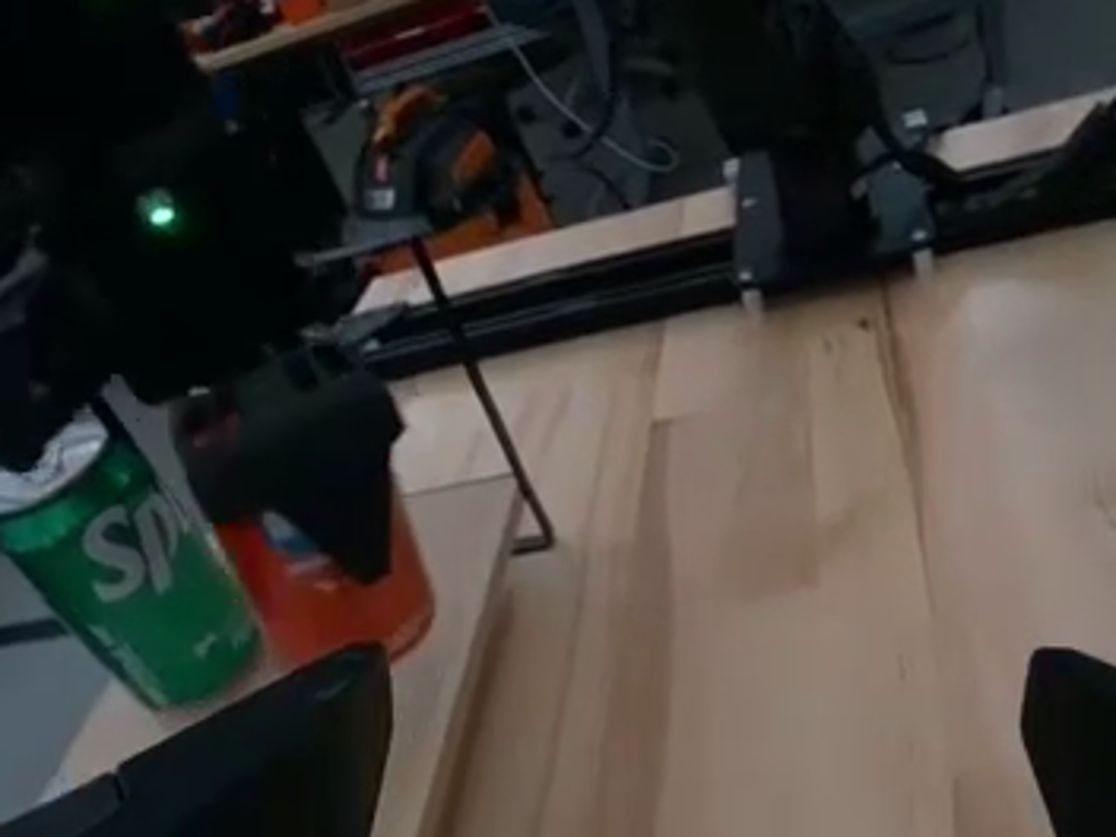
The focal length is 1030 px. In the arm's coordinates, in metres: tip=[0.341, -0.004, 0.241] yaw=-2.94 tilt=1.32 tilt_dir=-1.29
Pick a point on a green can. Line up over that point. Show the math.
Green can: at (125, 575)
Where the gripper would land: below the image
Error right in the image ~ -0.251 m
Error up in the image ~ 0.242 m
Image right, in the arm's axes = (cos(yaw), sin(yaw)) = (cos(-2.94), sin(-2.94)) = (-0.980, -0.200)
Image up, in the arm's axes = (-sin(yaw), cos(yaw)) = (0.200, -0.980)
Move = error right * image right + error up * image up = -0.251 * (-0.980, -0.200) + 0.242 * (0.200, -0.980) = (0.294, -0.187) m
New position = tip + move = (0.341, -0.004) + (0.294, -0.187) = (0.635, -0.191) m
Length of the move = sqrt(0.294**2 + (-0.187)**2) = 0.348 m
Lined up before the move (within 0.02 m)? 0.348 >= 0.02, so no
